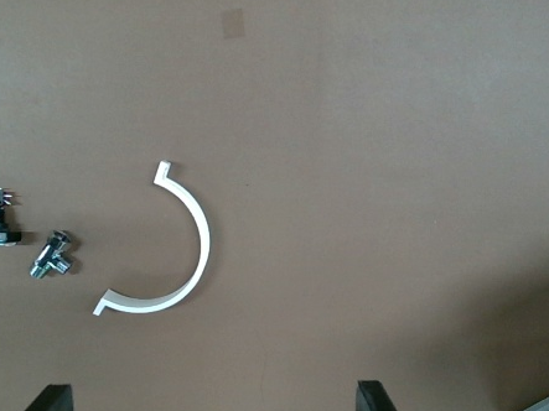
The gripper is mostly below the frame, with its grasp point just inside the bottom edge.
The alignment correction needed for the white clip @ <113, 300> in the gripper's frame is 6 inches left and 3 inches down.
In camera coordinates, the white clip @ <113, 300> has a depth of 22 inches.
